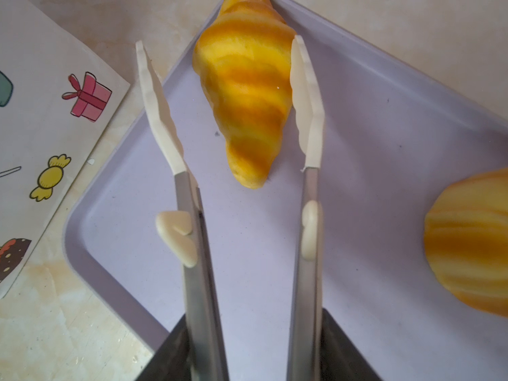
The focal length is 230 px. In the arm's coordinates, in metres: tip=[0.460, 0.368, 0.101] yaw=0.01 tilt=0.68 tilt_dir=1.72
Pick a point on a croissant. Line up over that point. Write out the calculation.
Croissant: pixel (499, 223)
Going straight down, the gripper lands at: (265, 293)
Offset right in the picture ≈ 0.129 m
Offset up in the picture ≈ 0.045 m
Picture right, in the arm's axes = (cos(yaw), sin(yaw)) = (cos(0.01), sin(0.01)) = (1.000, 0.010)
Picture up, in the arm's axes = (-sin(yaw), cos(yaw)) = (-0.010, 1.000)
Move = offset right × picture right + offset up × picture up = 0.129 × (1.000, 0.010) + 0.045 × (-0.010, 1.000) = (0.129, 0.046) m
New position = tip + move = (0.460, 0.368) + (0.129, 0.046) = (0.589, 0.414) m
Length of the move = √(0.129² + 0.046²) = 0.137 m
Lined up to begin with (within 0.02 m)? 0.137 ≥ 0.02, so no
